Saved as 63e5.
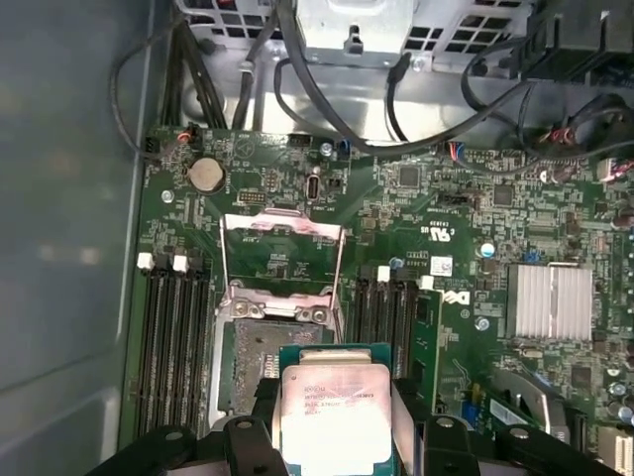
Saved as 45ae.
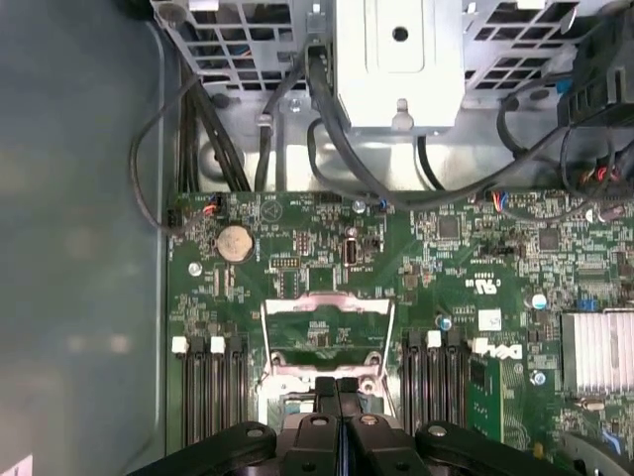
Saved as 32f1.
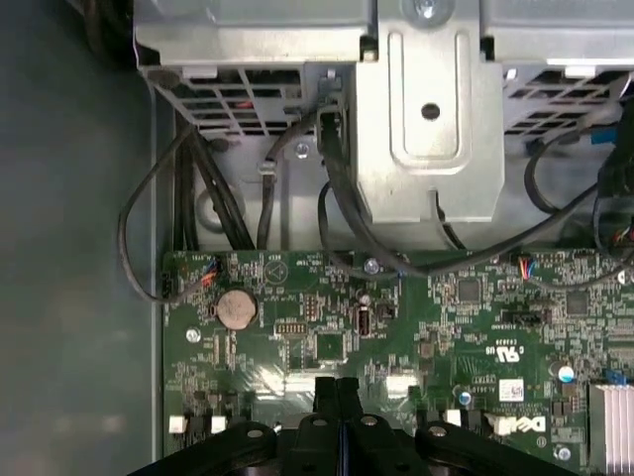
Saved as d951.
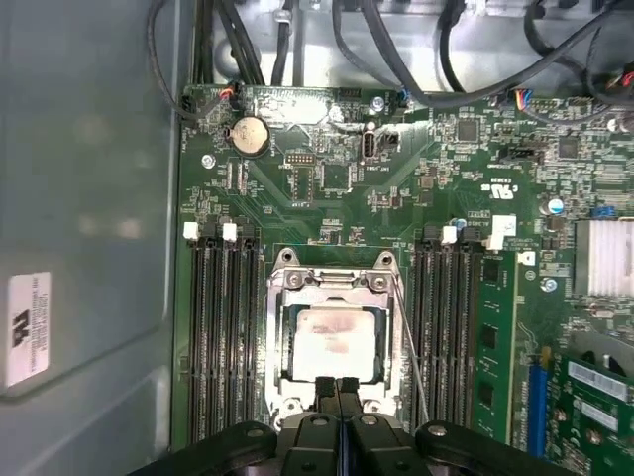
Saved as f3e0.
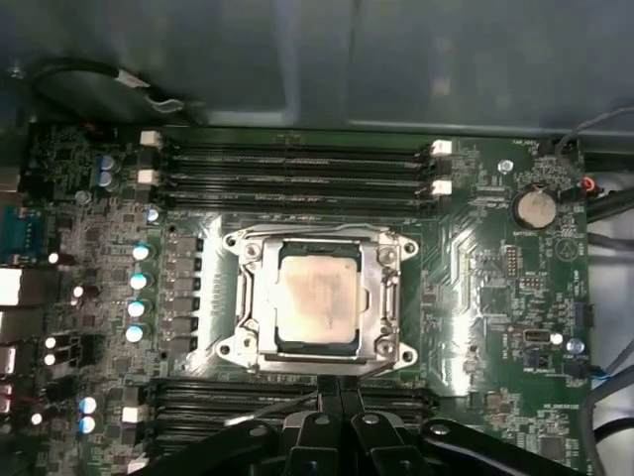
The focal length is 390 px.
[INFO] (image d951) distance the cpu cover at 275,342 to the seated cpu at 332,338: 3.2cm.
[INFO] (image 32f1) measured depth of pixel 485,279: 20.8cm.
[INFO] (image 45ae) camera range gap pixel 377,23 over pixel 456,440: 4.6cm.
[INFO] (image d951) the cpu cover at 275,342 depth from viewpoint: 21.8cm.
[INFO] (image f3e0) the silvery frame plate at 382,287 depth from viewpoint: 19.9cm.
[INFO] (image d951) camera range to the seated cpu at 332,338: 21.2cm.
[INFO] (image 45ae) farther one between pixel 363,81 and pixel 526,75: Pixel 526,75.
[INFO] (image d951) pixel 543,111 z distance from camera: 22.2cm.
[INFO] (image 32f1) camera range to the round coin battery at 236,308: 20.1cm.
